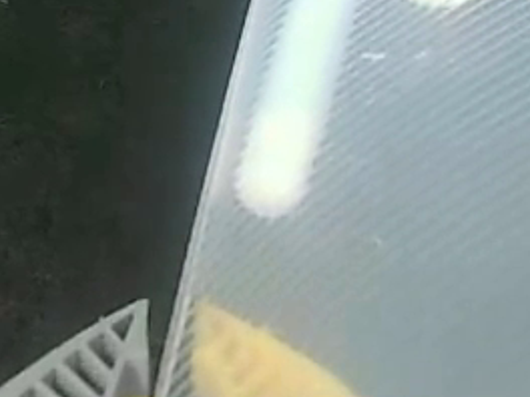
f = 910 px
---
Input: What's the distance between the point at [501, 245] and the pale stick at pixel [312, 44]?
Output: Roughly 5.5 cm.
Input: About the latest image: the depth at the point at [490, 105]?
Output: Roughly 18.5 cm.
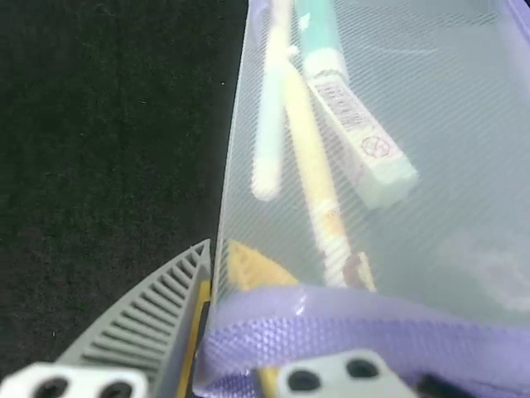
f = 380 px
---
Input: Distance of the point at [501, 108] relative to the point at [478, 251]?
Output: Roughly 7.4 cm.
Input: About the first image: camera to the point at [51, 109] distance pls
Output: Roughly 23.8 cm.
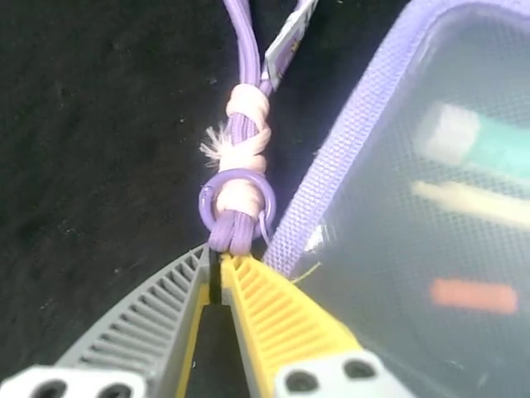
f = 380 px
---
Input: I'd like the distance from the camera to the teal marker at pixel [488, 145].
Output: Roughly 14.2 cm.
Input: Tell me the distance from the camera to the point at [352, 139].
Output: Roughly 14.3 cm.
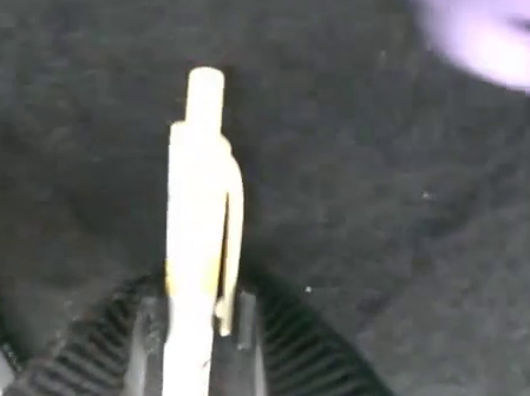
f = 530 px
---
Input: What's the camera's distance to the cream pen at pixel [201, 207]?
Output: Roughly 10.2 cm.
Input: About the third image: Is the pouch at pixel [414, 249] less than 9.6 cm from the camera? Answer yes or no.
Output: No.
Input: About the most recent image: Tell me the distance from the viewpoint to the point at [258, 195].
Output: Roughly 10.6 cm.
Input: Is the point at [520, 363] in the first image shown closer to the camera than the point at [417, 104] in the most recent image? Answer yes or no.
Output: No.
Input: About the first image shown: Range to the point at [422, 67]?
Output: Roughly 18.5 cm.
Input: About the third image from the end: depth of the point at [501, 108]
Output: Roughly 18.6 cm.
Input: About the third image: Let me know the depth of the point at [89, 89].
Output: Roughly 15.5 cm.
